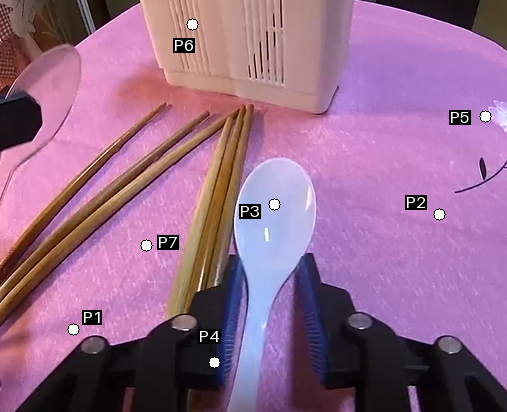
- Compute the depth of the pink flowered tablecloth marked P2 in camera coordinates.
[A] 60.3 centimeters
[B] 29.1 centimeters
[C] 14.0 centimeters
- C
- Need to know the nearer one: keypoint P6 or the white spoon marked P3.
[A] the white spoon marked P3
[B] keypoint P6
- A
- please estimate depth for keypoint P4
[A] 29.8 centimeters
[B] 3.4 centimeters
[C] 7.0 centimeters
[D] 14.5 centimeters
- C
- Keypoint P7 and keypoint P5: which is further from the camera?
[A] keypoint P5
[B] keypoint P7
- A
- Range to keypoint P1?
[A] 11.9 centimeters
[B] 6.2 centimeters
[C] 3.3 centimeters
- A
